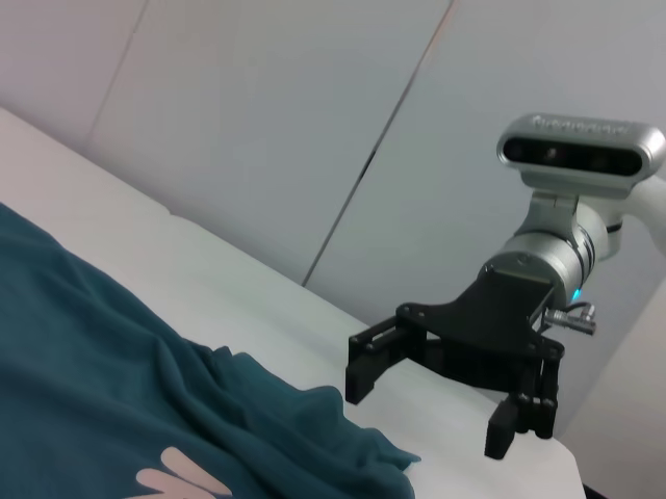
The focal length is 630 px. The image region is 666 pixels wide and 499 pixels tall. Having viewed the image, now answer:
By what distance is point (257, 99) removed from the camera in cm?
86.5

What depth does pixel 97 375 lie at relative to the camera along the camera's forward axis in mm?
403

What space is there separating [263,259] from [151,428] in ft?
1.720

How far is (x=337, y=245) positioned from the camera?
85.7cm

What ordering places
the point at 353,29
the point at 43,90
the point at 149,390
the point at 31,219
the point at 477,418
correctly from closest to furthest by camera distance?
the point at 149,390, the point at 31,219, the point at 477,418, the point at 353,29, the point at 43,90

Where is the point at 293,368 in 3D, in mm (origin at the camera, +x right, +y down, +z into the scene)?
(-30, 105, 578)

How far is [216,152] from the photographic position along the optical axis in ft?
2.920

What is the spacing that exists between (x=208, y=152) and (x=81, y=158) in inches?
7.21

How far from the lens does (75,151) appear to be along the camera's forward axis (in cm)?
94.7

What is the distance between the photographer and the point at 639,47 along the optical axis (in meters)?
0.736

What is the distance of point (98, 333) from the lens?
1.473 ft

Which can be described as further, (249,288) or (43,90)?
(43,90)

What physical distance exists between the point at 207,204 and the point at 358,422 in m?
0.464

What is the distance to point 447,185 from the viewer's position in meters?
0.809

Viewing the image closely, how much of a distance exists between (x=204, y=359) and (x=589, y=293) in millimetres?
512

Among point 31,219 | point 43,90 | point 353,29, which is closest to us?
point 31,219

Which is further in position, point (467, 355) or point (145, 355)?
point (145, 355)

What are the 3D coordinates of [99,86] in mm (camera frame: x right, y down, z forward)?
(-328, -243, 926)

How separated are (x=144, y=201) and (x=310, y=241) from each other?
23.2cm

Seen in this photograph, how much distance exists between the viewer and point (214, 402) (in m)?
0.429

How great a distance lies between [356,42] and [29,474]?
0.665 m

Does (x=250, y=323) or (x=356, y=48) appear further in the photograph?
(x=356, y=48)

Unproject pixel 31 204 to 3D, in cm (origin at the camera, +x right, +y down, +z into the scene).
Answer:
(-29.6, -5.0, 64.4)
